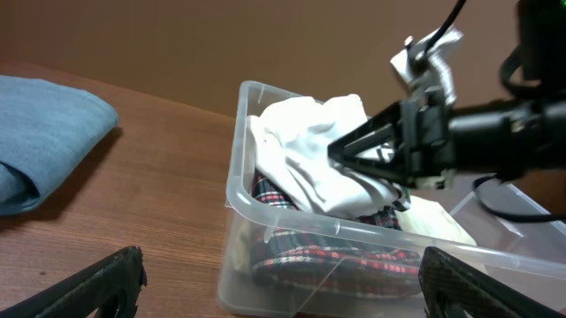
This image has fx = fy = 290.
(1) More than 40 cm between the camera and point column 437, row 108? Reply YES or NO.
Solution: NO
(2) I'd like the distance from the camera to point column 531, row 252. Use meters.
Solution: It's about 0.34 m away.
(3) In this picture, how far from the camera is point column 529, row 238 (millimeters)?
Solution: Somewhere near 347 mm.
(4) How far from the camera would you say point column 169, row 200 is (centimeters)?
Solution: Roughly 34 cm.
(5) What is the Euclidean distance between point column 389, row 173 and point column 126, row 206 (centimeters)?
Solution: Around 28 cm.
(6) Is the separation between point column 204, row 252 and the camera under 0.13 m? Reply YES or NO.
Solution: NO
